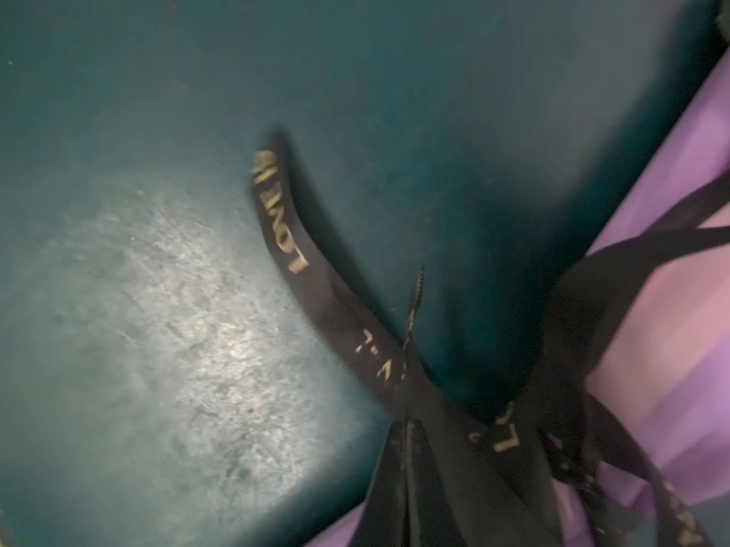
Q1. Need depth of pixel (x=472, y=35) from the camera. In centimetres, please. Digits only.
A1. 15.7

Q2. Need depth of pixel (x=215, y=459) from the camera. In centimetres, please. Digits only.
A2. 15.5

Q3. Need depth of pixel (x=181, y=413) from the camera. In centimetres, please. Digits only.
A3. 15.3

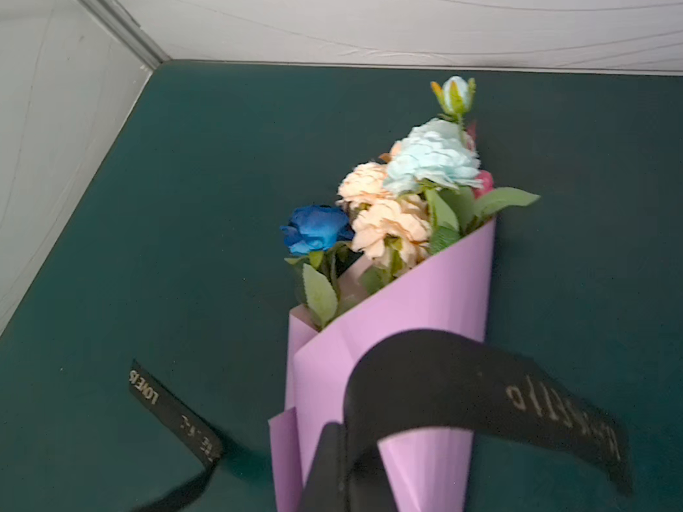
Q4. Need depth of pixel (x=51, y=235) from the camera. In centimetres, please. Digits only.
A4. 68.5

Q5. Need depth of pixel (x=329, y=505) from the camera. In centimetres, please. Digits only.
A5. 7.9

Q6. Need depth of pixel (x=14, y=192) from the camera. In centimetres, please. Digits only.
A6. 62.4

